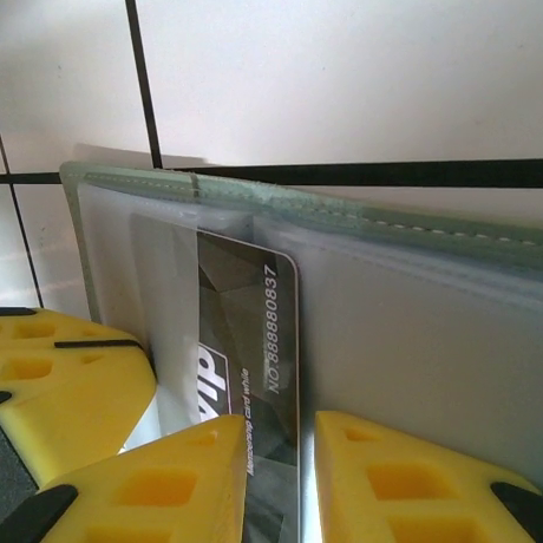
depth of the grey credit card (cm):
9
jaw alignment to the grey credit card (cm):
1 left; 3 up
